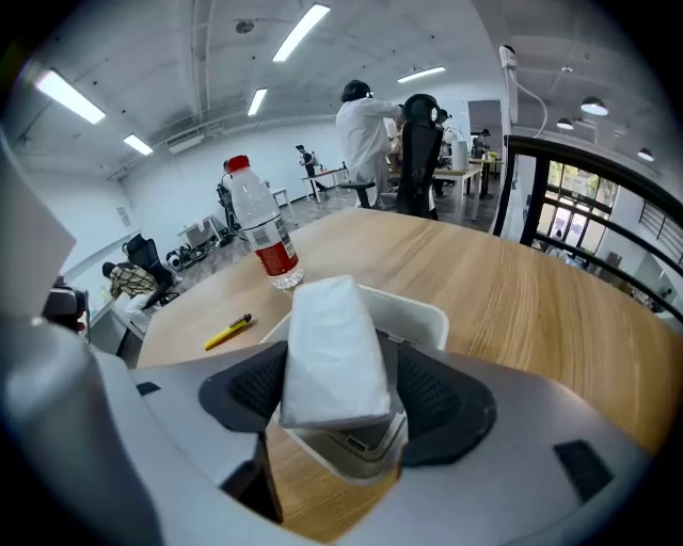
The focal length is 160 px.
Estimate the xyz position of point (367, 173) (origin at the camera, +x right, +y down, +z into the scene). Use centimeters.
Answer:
(20.8, -80.2, 122.8)

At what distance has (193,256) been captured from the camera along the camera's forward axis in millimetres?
3022

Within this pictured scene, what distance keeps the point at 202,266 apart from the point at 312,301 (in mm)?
3873

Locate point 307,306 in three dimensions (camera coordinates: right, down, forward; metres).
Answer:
(-0.022, 0.024, 0.101)

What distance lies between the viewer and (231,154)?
335.6 centimetres

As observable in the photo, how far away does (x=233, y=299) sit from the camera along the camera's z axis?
0.287m

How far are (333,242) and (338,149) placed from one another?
5.967 m

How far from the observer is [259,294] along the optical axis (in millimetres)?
281

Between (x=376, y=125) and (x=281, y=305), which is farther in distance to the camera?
(x=376, y=125)

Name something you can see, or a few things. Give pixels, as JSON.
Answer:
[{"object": "tissues", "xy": [333, 347]}]

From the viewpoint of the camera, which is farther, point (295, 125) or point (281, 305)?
point (295, 125)

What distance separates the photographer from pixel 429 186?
0.875m

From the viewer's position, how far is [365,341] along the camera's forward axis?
0.079 meters

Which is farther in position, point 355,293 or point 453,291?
point 453,291

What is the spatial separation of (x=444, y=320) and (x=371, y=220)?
1.282ft

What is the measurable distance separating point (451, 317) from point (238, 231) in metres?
4.284

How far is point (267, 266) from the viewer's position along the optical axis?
0.812 feet

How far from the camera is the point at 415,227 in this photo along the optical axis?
0.362 metres
